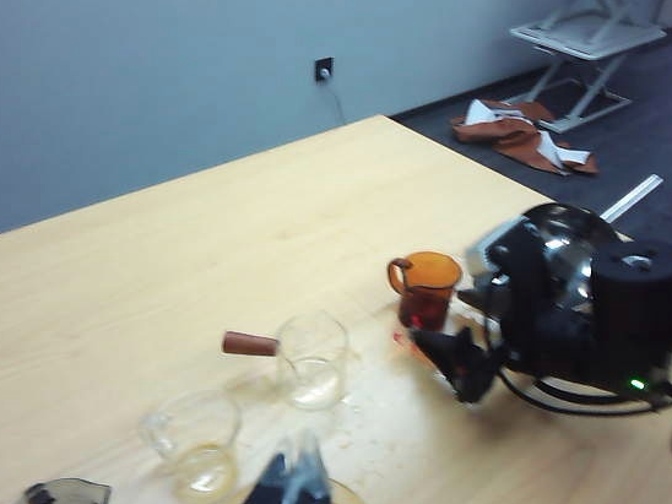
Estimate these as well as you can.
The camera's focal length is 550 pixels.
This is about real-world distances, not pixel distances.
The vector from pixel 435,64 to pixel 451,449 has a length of nine feet.
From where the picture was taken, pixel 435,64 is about nine feet away.
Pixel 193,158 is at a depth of seven feet.
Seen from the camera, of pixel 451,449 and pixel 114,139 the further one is pixel 114,139.
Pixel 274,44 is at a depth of seven feet.
